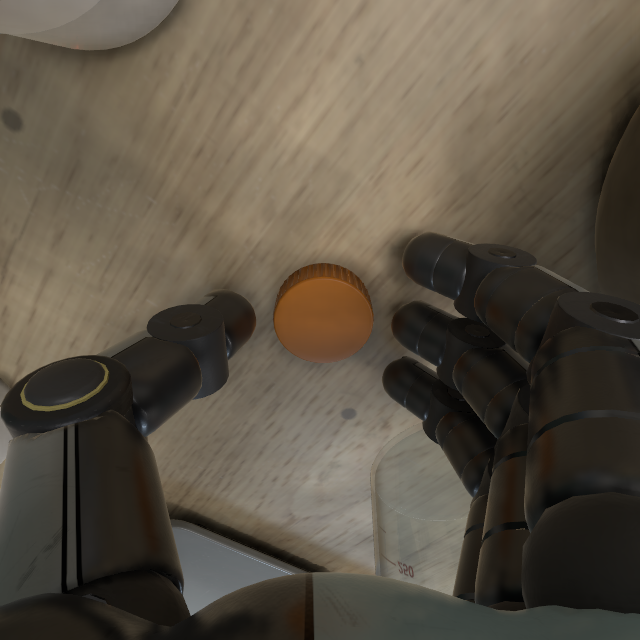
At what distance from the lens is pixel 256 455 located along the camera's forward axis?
0.739 feet

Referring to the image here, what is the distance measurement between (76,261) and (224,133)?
0.088 meters

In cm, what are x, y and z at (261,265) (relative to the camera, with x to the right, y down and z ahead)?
(-2.6, -2.4, 16.1)

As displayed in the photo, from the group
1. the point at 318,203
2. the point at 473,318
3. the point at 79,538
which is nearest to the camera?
the point at 79,538

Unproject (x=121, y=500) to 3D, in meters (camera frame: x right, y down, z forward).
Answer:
(-0.038, 0.035, 0.070)

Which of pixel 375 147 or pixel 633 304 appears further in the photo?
pixel 375 147

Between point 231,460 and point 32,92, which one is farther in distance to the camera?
point 231,460

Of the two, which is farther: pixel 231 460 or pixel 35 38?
pixel 231 460

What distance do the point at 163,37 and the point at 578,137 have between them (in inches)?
5.94

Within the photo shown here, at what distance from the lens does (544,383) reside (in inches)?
2.84

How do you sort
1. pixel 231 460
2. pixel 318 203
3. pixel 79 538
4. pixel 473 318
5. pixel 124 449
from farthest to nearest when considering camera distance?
pixel 231 460, pixel 318 203, pixel 473 318, pixel 124 449, pixel 79 538

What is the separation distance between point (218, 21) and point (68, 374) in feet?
0.388

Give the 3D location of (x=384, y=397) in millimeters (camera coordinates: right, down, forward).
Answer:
(36, 43, 201)

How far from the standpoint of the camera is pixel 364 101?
0.425ft

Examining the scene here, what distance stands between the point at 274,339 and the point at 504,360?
0.104 meters

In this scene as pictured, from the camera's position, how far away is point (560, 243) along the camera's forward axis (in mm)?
156

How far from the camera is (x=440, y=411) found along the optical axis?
0.147 meters

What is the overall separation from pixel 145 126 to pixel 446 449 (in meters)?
0.165

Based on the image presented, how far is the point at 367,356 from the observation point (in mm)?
187

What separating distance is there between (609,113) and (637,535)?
0.151 metres

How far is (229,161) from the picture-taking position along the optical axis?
0.459 feet

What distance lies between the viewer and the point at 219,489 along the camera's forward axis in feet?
0.796

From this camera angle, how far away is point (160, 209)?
149 millimetres
